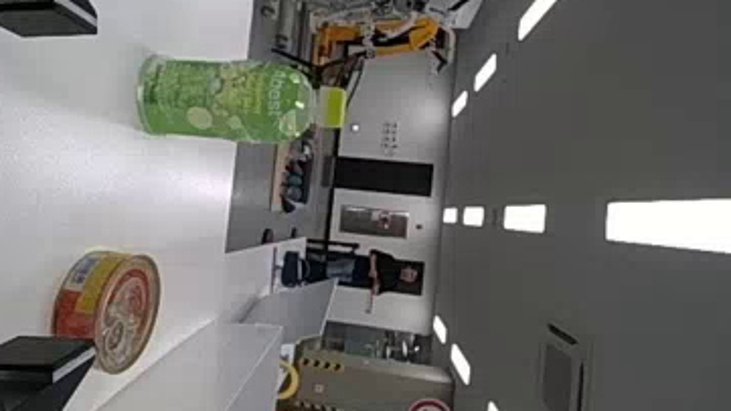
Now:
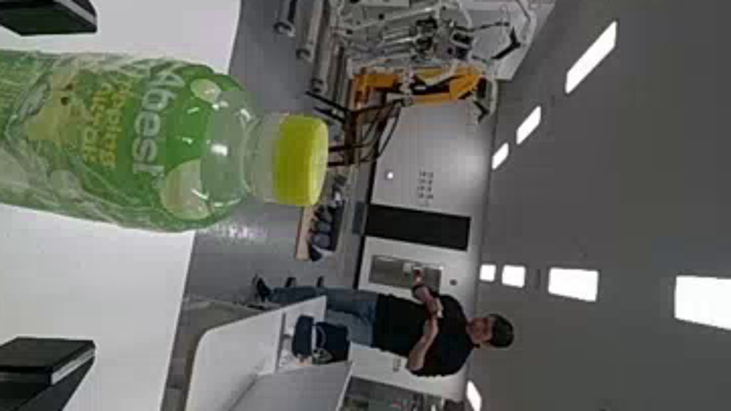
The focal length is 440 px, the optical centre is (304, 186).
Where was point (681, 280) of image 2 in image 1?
[612, 206]
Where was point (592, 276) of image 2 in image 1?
[540, 210]
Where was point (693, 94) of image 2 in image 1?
[626, 39]
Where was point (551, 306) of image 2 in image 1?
[505, 240]
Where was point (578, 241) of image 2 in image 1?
[529, 180]
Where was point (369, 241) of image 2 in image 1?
[338, 193]
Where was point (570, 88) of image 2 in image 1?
[522, 35]
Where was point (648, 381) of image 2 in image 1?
[584, 295]
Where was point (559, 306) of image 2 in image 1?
[512, 240]
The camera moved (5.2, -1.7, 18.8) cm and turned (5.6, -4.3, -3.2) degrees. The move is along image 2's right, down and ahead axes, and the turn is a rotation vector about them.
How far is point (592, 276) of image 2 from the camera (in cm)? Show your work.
Same point in image 1: (540, 210)
Lens distortion: small
With the camera's turn undone = (540, 210) rotated by (-5.6, 4.3, 3.2) degrees = (585, 271)
Shift in x = 585 - 592 = -7 px, too small to triangulate
Depth by eye ≈ 403.9 cm
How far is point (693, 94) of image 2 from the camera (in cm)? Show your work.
Same point in image 1: (626, 39)
Lens distortion: small
With the camera's turn undone = (626, 39) rotated by (-5.6, 4.3, 3.2) degrees = (677, 98)
Shift in x = 677 - 693 = -16 px
Pixels from centre = 677 - 304 = 373 px
Depth = (focal length × move right - pixels from centre × move ahead) / shift = (440 × 5.2 - 373 × 18.8) / (-16) = (2288 - 7012.4) / (-16) = -4724.4 / (-16) = 295.3 cm
